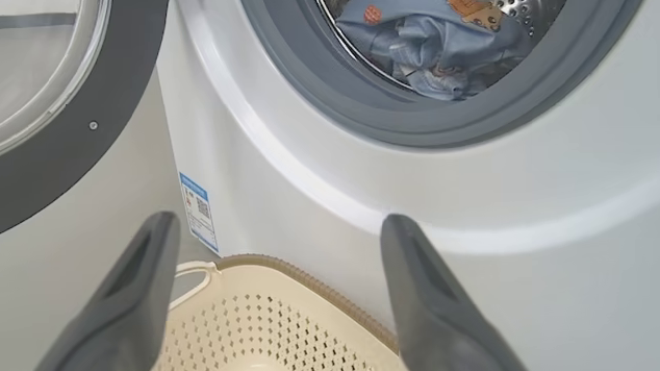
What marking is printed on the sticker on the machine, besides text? A square QR code
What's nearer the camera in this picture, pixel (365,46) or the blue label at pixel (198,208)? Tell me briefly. Between pixel (365,46) and the blue label at pixel (198,208), the lens is nearest to pixel (365,46).
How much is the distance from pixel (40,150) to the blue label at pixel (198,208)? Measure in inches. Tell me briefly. The distance of pixel (40,150) from the blue label at pixel (198,208) is about 11.1 inches.
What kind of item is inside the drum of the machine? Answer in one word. Clothes
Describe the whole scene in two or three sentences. A white front-loading washing machine stands with its round door open and some blue fabric inside the drum. Below the opening is a cream plastic basket with holes in it. Two grey gripper fingers reach in from the bottom of the view.
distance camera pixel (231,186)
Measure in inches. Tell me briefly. Seen from the camera, pixel (231,186) lies at a depth of 24.0 inches.
